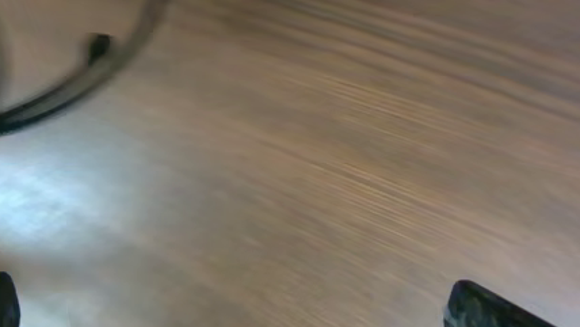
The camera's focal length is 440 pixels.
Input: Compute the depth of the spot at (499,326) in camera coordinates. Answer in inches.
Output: 3.3 inches.
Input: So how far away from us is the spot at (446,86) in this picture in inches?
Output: 10.4 inches.
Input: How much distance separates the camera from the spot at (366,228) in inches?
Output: 10.9 inches.
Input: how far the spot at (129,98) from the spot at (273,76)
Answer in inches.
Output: 4.5 inches.
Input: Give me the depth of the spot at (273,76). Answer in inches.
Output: 11.5 inches.
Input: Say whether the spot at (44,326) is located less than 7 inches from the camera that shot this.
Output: Nope.
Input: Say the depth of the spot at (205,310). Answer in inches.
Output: 12.0 inches.
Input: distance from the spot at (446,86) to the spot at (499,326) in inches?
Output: 8.0 inches.
